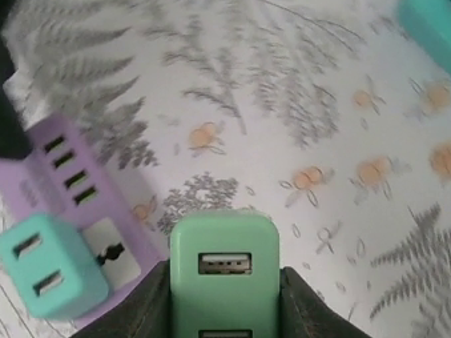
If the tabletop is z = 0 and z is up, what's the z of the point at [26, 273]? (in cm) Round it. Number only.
8

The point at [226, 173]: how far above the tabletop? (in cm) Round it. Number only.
0

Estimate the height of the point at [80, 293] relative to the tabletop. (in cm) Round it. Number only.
8

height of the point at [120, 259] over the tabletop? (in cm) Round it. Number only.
3

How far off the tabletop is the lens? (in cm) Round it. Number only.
29

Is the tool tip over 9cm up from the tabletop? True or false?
true

